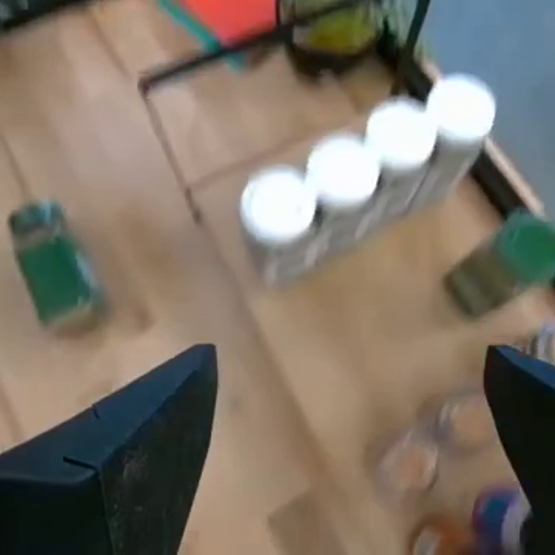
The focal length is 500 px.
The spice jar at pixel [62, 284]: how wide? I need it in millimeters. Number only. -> 47
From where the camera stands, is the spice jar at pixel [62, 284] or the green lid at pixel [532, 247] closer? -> green lid
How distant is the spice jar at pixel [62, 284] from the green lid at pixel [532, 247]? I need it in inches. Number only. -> 13.3
